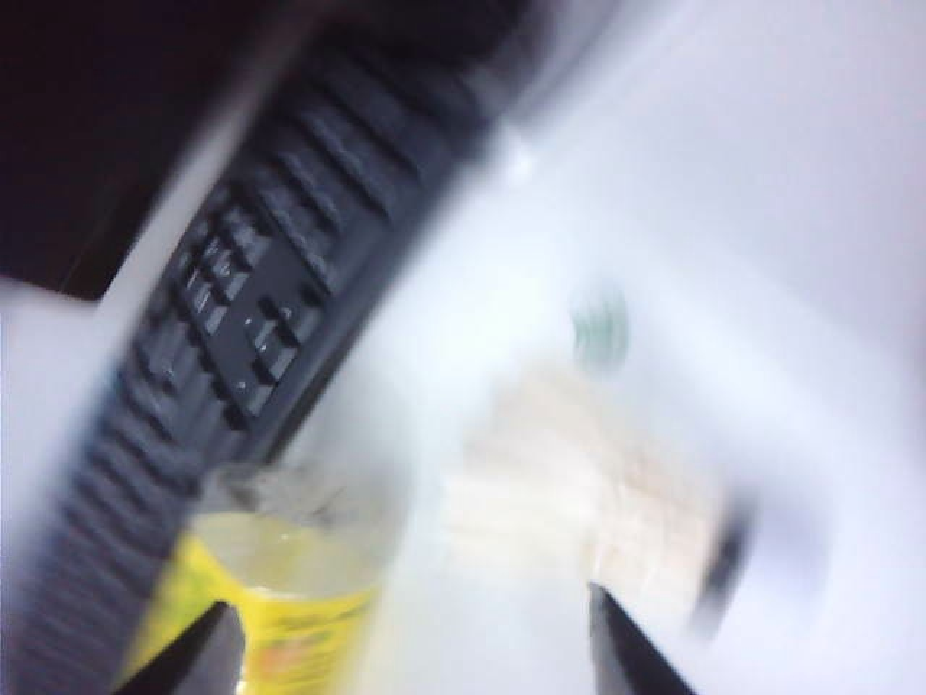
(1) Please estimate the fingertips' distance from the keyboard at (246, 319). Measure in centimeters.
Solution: 20.7 cm
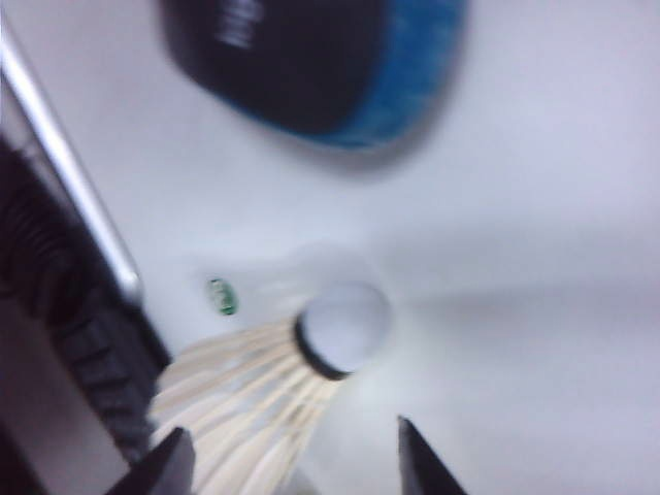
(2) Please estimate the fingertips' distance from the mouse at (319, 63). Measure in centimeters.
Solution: 7.2 cm
